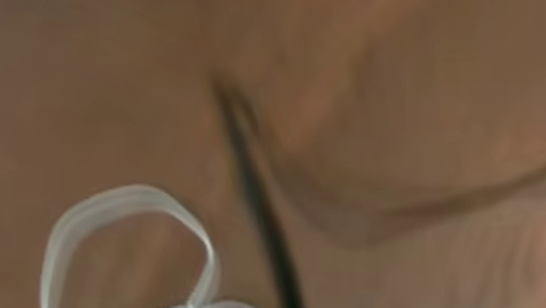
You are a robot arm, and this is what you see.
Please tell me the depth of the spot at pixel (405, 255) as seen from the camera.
It's roughly 0.405 m from the lens.
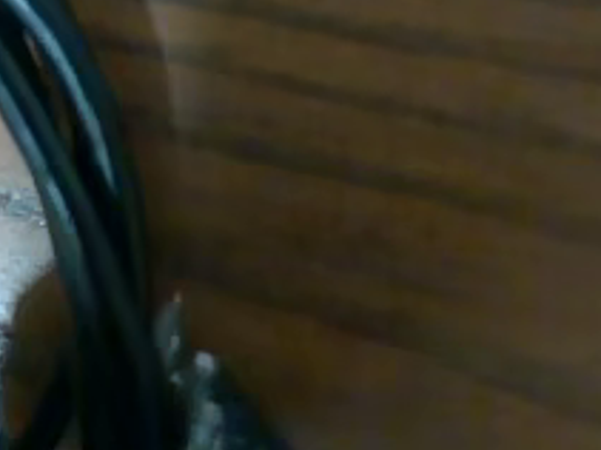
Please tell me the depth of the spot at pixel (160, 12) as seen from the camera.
It's roughly 0.095 m from the lens.
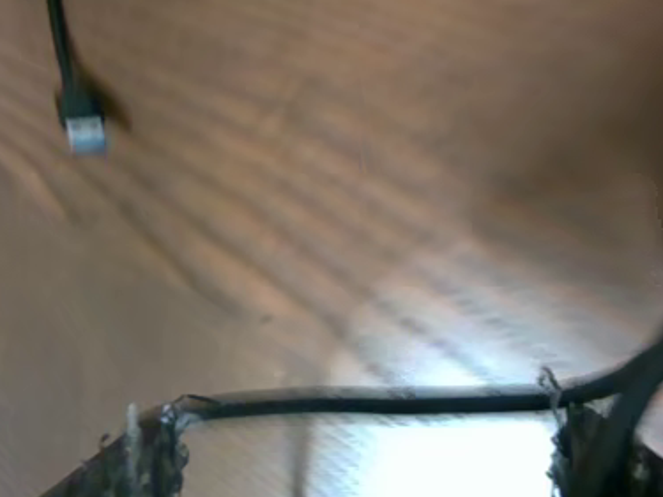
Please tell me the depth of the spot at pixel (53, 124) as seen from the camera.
It's roughly 0.243 m from the lens.
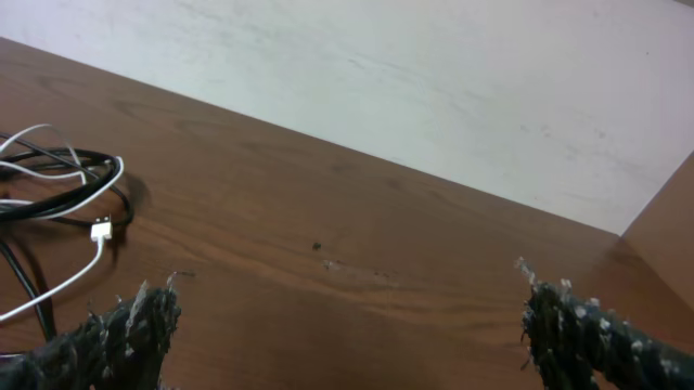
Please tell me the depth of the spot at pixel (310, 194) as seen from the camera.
It's roughly 0.466 m from the lens.
